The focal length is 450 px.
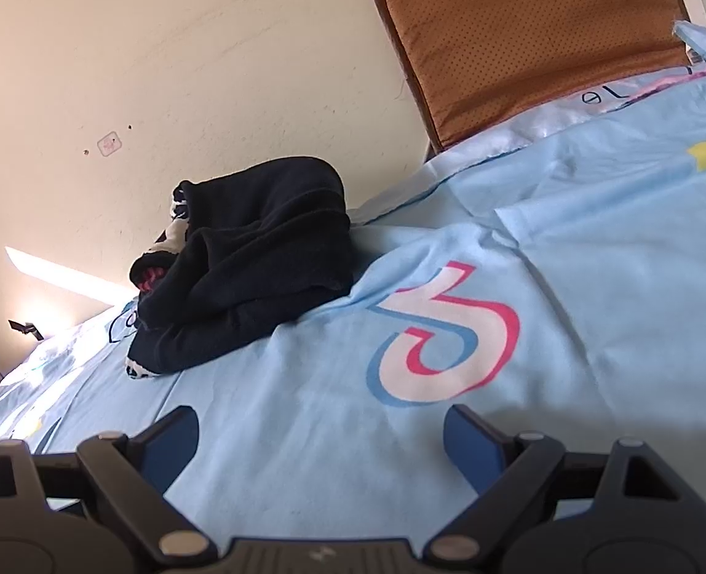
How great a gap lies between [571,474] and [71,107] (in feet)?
2.06

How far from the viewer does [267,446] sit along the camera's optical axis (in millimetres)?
193

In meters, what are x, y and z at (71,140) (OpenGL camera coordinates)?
(-0.366, 0.198, -0.498)

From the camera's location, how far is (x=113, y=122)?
0.49 metres

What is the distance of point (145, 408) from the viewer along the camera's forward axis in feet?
0.93

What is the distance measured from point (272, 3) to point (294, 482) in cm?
46.7

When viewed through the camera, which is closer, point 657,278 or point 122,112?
point 657,278

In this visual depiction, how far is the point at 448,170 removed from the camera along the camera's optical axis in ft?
1.39

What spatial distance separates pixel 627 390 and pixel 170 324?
28.0 cm

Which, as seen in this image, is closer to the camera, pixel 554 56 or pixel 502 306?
pixel 502 306

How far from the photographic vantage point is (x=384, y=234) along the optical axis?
0.31 meters

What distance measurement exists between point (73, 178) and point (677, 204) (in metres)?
0.65

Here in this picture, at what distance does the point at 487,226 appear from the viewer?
0.827ft

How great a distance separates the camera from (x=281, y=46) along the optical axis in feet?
1.47

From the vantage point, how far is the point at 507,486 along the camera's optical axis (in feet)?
0.23

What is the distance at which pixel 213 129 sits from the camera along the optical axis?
49.4cm

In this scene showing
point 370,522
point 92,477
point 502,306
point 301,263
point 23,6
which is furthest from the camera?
point 23,6

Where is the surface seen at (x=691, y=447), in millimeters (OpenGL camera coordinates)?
(102, -46, -102)

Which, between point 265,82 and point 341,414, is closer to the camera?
point 341,414

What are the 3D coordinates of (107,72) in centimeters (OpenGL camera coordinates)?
(-29.5, 26.8, -45.8)

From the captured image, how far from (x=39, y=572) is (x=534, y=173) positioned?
14.16 inches

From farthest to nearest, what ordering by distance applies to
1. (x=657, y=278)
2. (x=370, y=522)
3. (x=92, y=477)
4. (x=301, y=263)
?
(x=301, y=263)
(x=657, y=278)
(x=370, y=522)
(x=92, y=477)

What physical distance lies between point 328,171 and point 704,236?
0.29m
